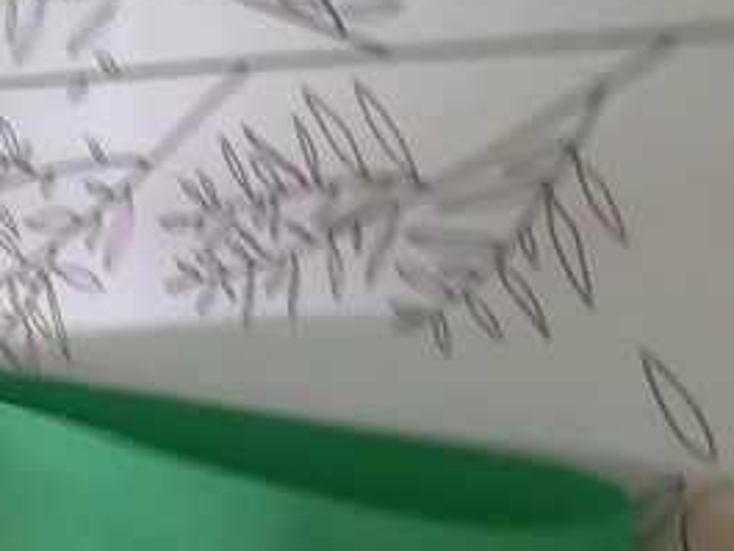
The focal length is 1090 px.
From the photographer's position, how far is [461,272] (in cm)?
9.6

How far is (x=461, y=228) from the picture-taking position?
0.096m

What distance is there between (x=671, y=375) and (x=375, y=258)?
1.10 inches

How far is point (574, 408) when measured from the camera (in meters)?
0.092

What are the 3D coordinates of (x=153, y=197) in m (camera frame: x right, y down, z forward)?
(-0.023, -0.008, 0.114)

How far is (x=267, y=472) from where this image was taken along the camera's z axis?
0.110 metres

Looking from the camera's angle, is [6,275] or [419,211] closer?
[419,211]

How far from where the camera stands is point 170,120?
11.2 centimetres

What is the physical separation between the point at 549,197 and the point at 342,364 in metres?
0.026

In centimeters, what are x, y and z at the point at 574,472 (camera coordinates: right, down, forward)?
(1.7, 1.7, 9.3)

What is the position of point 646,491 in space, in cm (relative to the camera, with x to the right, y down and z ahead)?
(2.2, 1.8, 9.0)

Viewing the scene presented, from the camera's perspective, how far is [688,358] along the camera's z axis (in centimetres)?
8.7

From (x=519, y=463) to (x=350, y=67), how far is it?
0.126ft

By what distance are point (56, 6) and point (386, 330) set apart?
5.3cm

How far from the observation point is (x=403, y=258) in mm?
99

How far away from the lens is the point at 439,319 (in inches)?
3.86

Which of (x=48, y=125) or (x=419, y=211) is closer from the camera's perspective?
(x=419, y=211)

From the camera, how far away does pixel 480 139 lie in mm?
94

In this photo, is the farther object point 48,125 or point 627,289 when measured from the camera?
point 48,125

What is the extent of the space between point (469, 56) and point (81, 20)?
0.046 meters

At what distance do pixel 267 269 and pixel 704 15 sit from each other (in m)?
0.046
